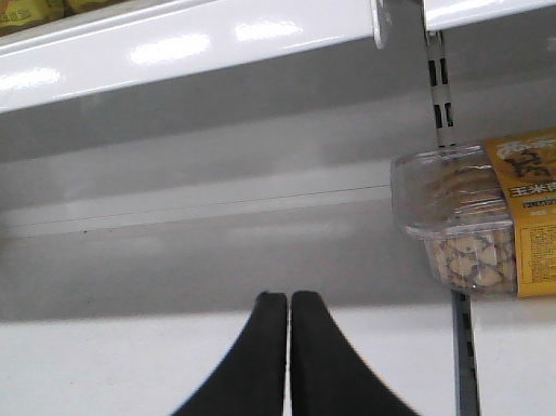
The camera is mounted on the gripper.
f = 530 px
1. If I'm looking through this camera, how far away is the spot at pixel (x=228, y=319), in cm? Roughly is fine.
Around 54 centimetres.
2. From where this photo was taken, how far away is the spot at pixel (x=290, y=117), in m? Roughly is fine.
Around 0.64 metres.
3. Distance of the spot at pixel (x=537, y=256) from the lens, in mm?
Around 403 millimetres.
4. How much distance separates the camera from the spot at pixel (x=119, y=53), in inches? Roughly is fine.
Around 10 inches.
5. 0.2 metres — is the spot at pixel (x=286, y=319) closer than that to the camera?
Yes.
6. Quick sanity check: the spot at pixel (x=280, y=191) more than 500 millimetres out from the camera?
Yes.
